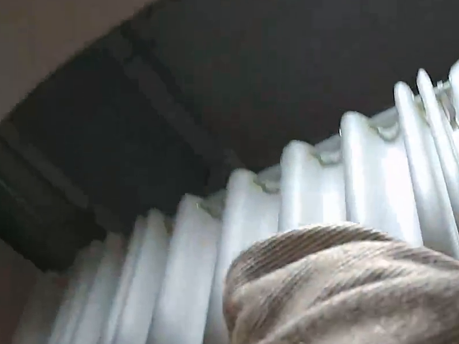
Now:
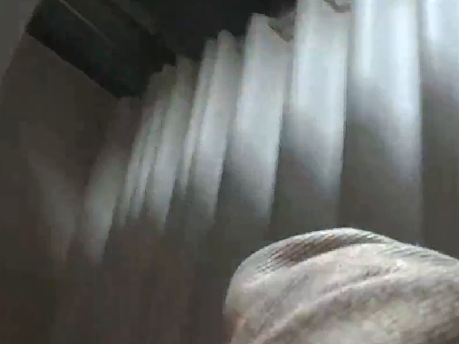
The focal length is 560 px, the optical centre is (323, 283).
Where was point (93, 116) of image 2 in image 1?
[16, 289]
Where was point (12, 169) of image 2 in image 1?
out of view
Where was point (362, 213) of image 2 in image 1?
out of view
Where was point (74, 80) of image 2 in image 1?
out of view
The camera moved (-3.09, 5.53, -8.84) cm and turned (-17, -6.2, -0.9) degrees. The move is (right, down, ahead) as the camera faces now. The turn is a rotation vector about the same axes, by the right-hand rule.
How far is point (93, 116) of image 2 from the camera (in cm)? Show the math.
In image 1: (16, 289)
Lens distortion: too large to triangulate
Depth by eye ≈ 247.2 cm
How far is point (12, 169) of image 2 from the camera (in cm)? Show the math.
In image 1: out of view, so can't triangulate
Depth by eye ≈ 210.4 cm
